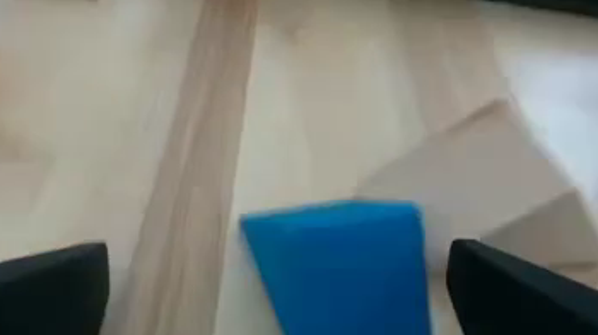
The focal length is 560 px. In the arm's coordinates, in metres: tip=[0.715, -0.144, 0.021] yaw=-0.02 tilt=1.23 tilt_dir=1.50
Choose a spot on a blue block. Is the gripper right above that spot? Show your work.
Blue block: pixel (339, 282)
Going straight down, the gripper lands at: (276, 268)
Offset right in the image ≈ 0.011 m
Offset up in the image ≈ -0.006 m
Image right, in the arm's axes = (cos(yaw), sin(yaw)) = (cos(-0.02), sin(-0.02)) = (1.000, -0.020)
Image up, in the arm's axes = (-sin(yaw), cos(yaw)) = (0.020, 1.000)
Move = offset right × image right + offset up × image up = 0.011 × (1.000, -0.020) + (-0.006) × (0.020, 1.000) = (0.011, -0.006) m
New position = tip + move = (0.715, -0.144) + (0.011, -0.006) = (0.726, -0.150) m
Length of the move = √(0.011² + (-0.006)²) = 0.013 m
Lined up (within 0.02 m)? 0.013 < 0.02, so yes
